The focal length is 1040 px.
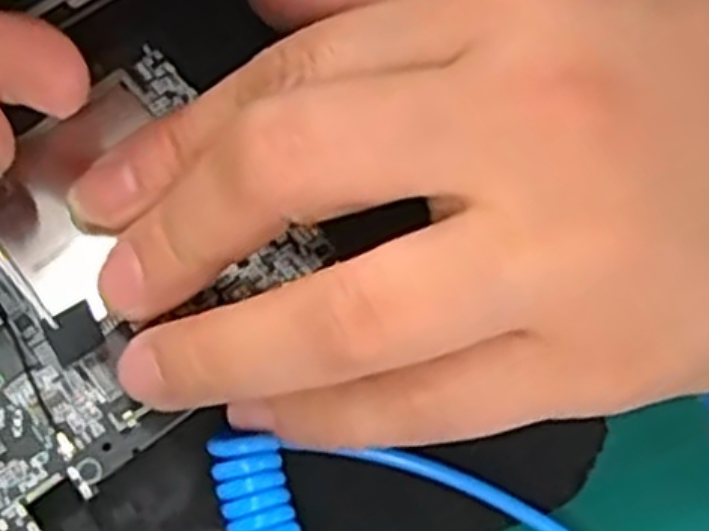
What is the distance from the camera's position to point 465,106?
0.540ft

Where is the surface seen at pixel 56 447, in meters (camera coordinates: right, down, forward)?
(-0.054, 0.033, 0.182)

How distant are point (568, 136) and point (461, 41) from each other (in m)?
0.03

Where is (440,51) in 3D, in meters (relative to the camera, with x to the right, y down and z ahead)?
(0.013, -0.034, 0.177)

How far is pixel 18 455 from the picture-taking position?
0.595ft

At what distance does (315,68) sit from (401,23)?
0.02 meters

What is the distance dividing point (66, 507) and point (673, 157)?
118 millimetres

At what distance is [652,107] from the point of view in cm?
17.2

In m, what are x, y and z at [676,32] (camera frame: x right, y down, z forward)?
(0.048, -0.036, 0.176)

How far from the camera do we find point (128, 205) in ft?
0.64

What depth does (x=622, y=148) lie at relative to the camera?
17.0 cm

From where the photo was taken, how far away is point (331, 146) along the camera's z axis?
160 millimetres

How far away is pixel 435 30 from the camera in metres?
0.18

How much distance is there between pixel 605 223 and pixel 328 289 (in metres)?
0.04

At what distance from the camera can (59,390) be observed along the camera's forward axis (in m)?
0.19

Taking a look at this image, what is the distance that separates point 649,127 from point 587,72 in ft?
0.04

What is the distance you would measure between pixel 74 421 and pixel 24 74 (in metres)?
0.06

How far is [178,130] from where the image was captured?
0.19 metres
